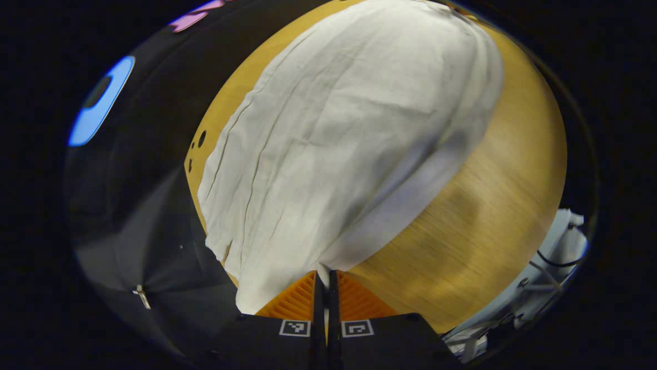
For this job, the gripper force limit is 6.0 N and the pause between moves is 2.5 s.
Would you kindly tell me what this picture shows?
A wide-angle view shows a gripper with orange ribbed parts and black-and-white markers holding the edge of a whitish fabric item spread over a wood-coloured tabletop, with dark surroundings.
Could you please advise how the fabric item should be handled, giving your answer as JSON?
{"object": "whitish fabric item", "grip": "pinch gently by the edge", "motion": "move slowly and smoothly", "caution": "avoid tugging hard or creasing it further"}
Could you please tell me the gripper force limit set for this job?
6.0 N
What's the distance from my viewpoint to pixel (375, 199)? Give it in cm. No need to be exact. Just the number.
13
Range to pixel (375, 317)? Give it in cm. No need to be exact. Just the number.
7
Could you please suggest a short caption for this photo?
A robotic gripper pinches a pale cloth on a wooden surface.
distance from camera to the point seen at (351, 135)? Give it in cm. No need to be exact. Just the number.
15
